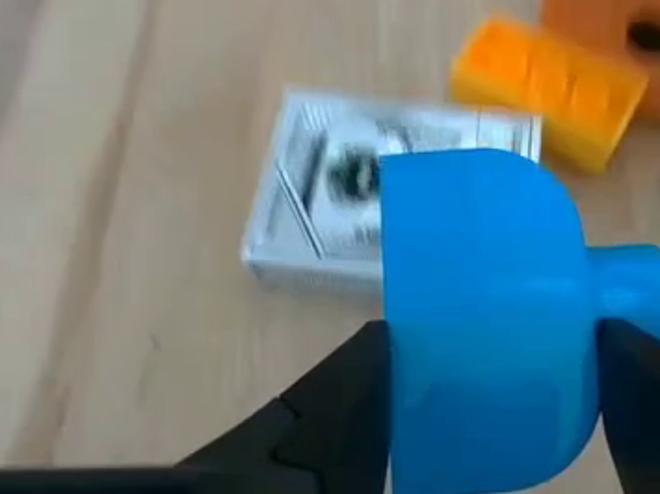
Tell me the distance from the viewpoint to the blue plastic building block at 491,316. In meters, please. Maybe 0.097 meters.
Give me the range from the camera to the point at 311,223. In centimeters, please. It's 19.0 centimeters away.
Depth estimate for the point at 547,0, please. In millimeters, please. About 199 millimeters from the camera.
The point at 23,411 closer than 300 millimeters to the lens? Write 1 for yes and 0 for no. 1
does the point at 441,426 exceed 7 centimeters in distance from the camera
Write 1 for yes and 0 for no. 1
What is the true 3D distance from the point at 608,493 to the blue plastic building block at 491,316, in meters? Close to 0.103 meters.
